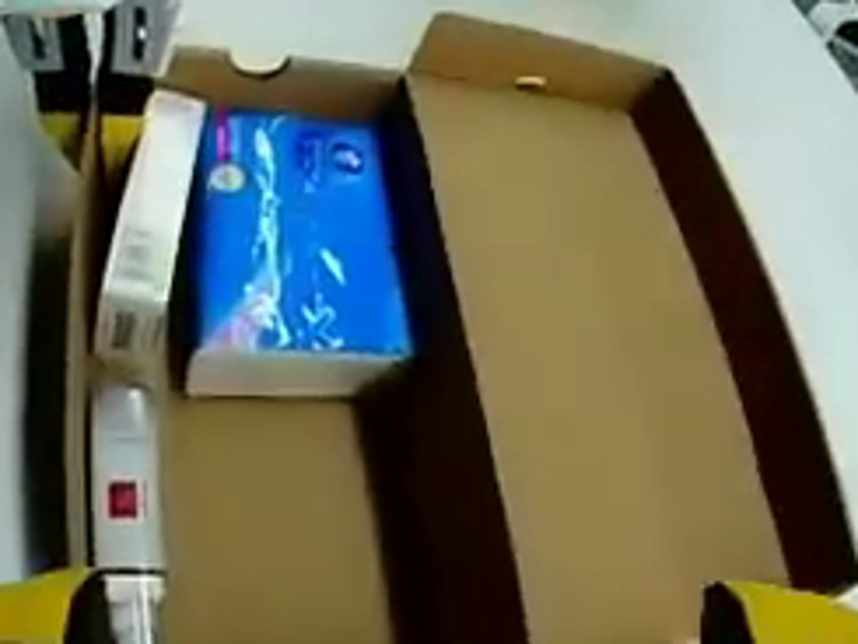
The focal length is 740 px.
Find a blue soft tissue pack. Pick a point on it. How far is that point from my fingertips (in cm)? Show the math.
Where the fingertips would meet: at (437, 559), depth ~ 12.8 cm
Blue soft tissue pack: at (302, 306), depth ~ 32.3 cm
Forward = object depth - fingertip depth = 32.3 - 12.8 = 19.5 cm
Right of the fingertips ~ -4.3 cm
Down from the fingertips ~ -3.4 cm
Straight-line distance = sqrt(forward**2 + right**2 + down**2) = sqrt(19.5**2 + (-4.3)**2 + (-3.4)**2) = 20.3 cm
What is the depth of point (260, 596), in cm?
30.1
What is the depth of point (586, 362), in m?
0.315
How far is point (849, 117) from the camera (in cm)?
77.8
